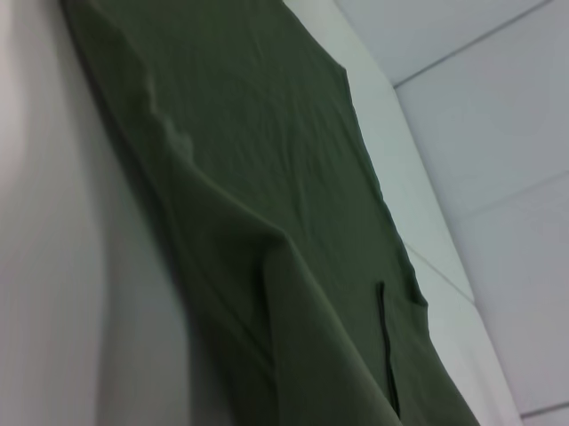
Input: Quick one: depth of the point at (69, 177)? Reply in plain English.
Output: It's roughly 9.7 inches from the lens.
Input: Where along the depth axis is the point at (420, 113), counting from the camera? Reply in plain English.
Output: That's 47.6 inches.
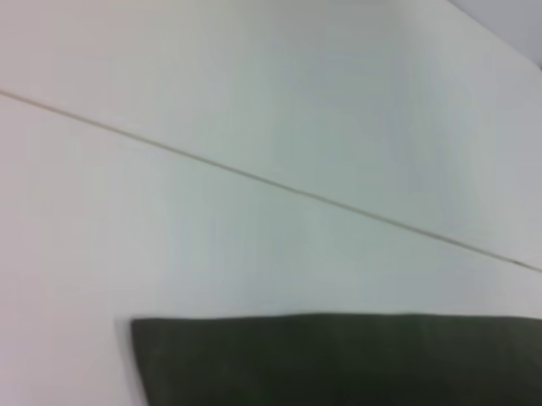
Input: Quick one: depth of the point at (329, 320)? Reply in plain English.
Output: It's roughly 14.0 inches from the lens.
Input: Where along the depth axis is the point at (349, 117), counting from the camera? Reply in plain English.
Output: That's 21.0 inches.
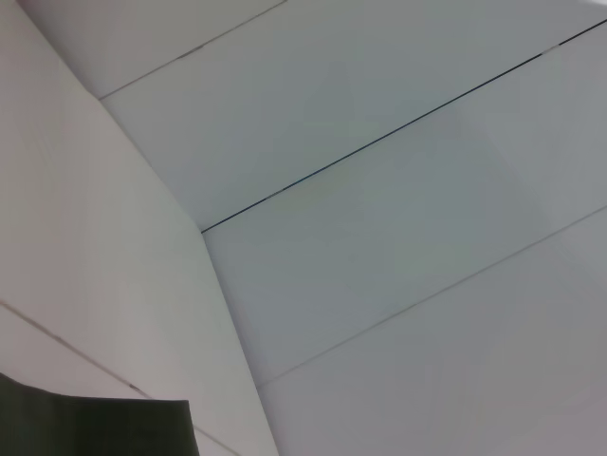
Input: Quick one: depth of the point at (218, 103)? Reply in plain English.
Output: It's roughly 40.5 inches from the lens.
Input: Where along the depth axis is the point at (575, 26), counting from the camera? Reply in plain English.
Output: That's 48.5 inches.
